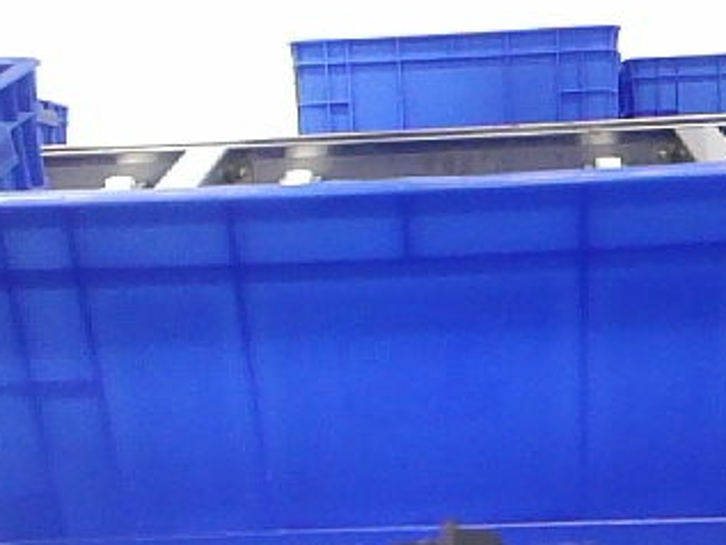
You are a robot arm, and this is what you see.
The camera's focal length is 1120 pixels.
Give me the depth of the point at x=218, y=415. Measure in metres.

0.48

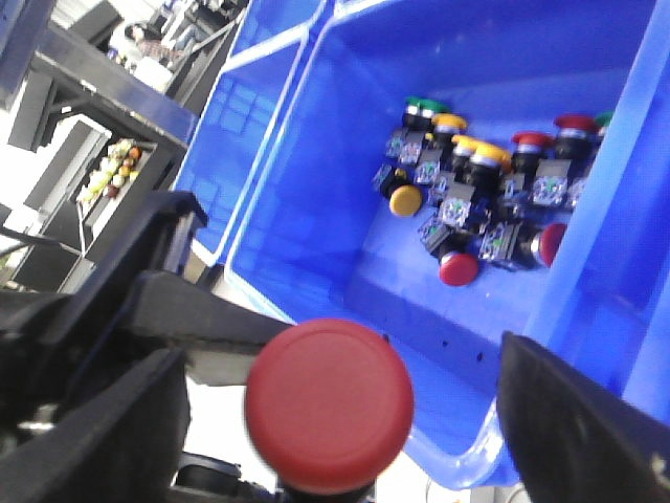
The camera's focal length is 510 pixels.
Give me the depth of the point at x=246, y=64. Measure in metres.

0.85

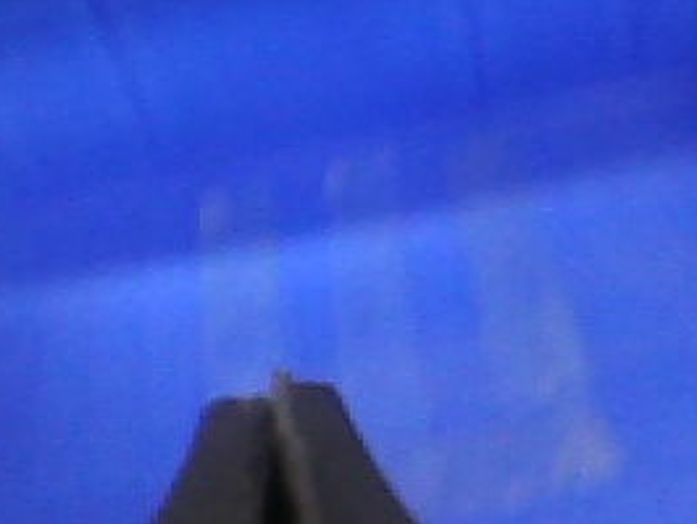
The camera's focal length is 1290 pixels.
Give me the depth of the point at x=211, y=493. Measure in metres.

0.09

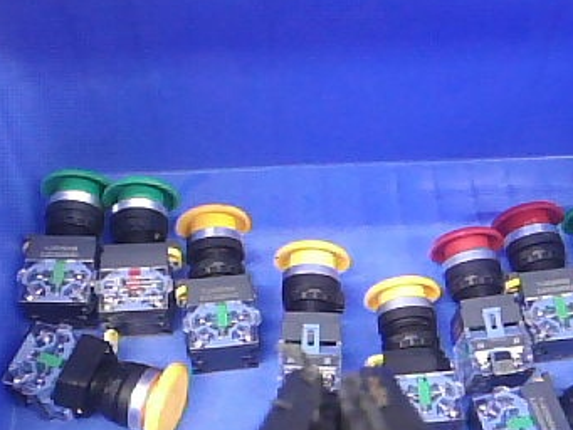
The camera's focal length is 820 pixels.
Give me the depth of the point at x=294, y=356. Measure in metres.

0.37

